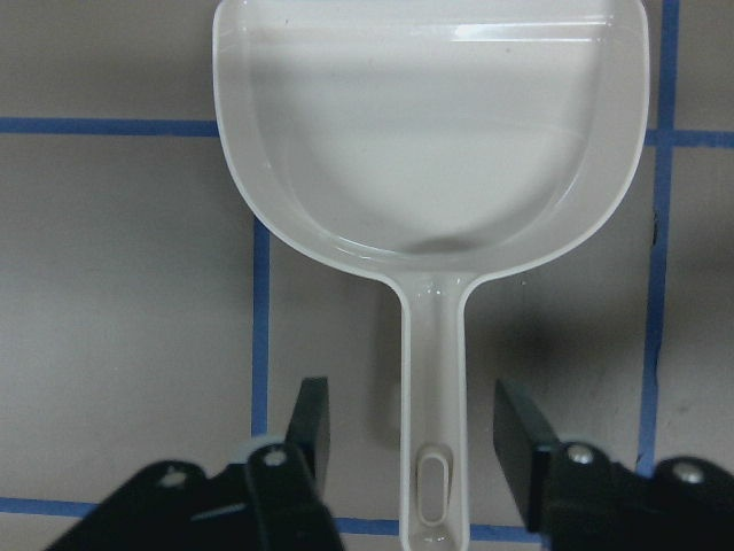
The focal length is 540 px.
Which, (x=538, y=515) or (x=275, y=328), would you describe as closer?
(x=538, y=515)

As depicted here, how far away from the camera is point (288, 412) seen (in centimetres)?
32.9

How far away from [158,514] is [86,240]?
0.284 meters

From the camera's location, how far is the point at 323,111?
0.321 metres

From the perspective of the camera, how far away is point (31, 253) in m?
0.330

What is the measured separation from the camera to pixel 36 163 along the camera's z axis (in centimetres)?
32.8

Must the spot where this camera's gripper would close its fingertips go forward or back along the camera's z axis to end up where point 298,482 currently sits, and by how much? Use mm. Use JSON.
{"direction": "back", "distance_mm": 62}

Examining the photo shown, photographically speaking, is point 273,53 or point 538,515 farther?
point 273,53

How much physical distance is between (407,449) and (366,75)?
0.698 feet

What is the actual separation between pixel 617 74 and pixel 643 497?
27.0cm

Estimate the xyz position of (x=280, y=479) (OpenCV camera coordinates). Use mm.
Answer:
(-18, 38, 99)

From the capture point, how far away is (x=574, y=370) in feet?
1.060

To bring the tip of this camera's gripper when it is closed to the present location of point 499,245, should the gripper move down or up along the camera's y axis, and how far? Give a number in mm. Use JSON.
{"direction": "up", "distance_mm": 56}

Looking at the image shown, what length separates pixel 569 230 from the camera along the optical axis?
279 millimetres

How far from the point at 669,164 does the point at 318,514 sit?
1.032 feet

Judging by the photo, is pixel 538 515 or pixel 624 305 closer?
pixel 538 515

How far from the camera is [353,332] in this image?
326 millimetres

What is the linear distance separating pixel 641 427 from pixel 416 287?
0.584 ft

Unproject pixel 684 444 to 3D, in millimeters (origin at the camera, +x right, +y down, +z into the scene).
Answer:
(186, 103, 323)

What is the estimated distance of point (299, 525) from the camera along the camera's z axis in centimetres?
7.9

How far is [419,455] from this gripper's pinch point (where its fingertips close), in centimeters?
9.0

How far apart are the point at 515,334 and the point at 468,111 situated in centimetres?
13.6

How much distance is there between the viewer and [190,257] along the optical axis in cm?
32.7

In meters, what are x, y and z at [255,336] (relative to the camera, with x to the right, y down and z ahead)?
(-0.074, 0.039, 0.328)

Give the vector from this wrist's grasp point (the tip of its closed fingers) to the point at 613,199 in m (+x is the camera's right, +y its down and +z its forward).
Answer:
(0.104, -0.075, 0.102)
